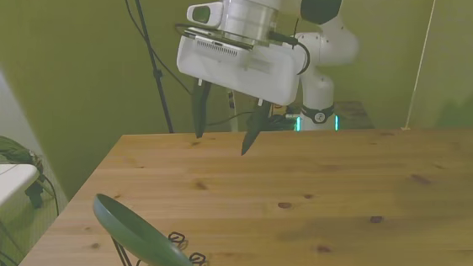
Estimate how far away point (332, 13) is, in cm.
51.9
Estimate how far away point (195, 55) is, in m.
0.503
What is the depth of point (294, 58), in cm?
45.7
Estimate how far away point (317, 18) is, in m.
0.516
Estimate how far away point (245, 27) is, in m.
0.443
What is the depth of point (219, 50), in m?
0.490
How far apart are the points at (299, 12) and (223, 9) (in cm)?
13.7
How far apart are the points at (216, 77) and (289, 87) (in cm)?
11.8
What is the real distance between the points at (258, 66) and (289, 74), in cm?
4.9
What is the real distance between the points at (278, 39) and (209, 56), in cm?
10.8
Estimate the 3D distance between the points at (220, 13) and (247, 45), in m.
0.055
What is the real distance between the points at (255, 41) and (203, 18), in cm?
8.1
